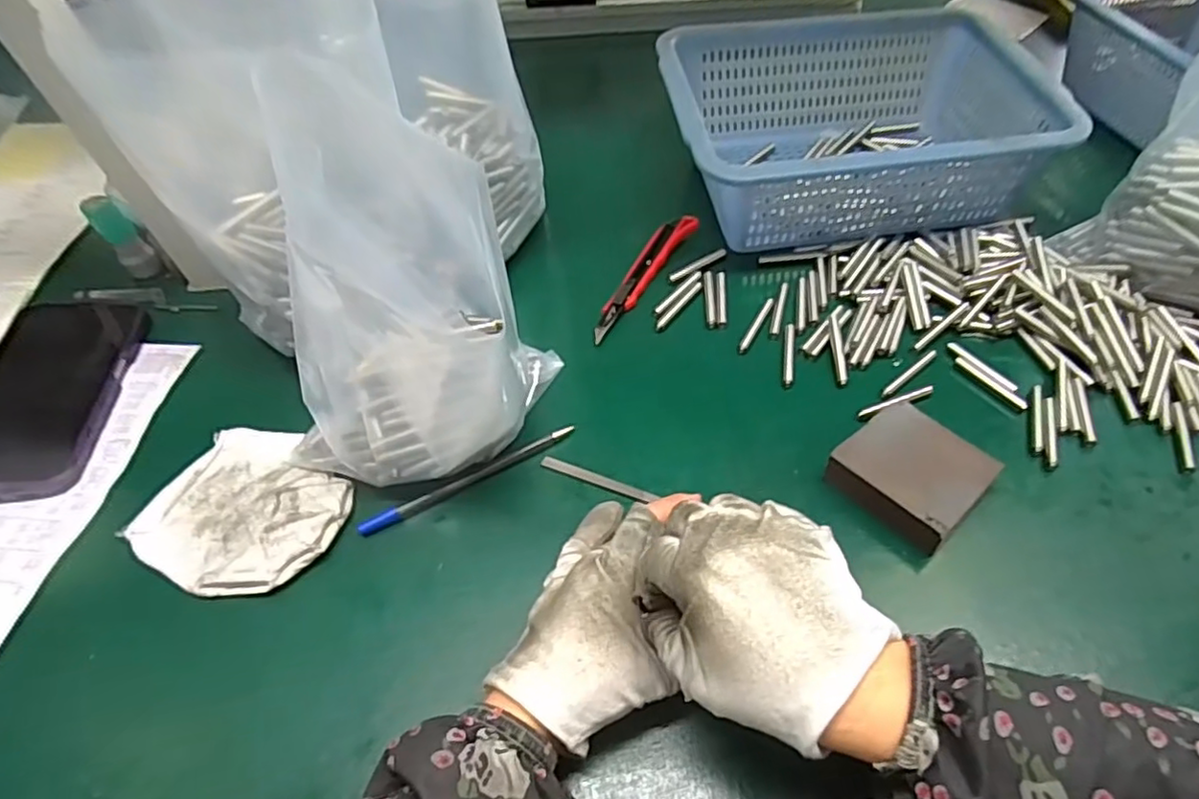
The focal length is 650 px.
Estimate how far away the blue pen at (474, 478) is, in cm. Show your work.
Edges: (357, 533), (574, 431)
Physical size parallel to the image plane ~ 15.0 cm
Size in the image = sqrt((574 - 357)**2 + (533 - 431)**2) = 240 px
Distance = focal length * physical size / size in the image = 650 * 15.0 / 240 = 40.6 cm
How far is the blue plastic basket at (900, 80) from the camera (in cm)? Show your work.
Edges: (691, 156), (1081, 106)
Physical size parallel to the image plane ~ 34.4 cm
Size in the image = sqrt((1081 - 691)**2 + (156 - 106)**2) = 393 px
Distance = focal length * physical size / size in the image = 650 * 34.4 / 393 = 56.9 cm
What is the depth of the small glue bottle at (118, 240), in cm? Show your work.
Edges: (90, 196), (156, 277)
Physical size parallel to the image plane ~ 8.0 cm
Size in the image = sqrt((156 - 90)**2 + (277 - 196)**2) = 104 px
Distance = focal length * physical size / size in the image = 650 * 8.0 / 104 = 50.0 cm
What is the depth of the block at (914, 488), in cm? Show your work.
Edges: (856, 430), (967, 515)
Physical size parallel to the image plane ~ 8.6 cm
Size in the image = sqrt((967 - 856)**2 + (515 - 430)**2) = 140 px
Distance = focal length * physical size / size in the image = 650 * 8.6 / 140 = 39.9 cm
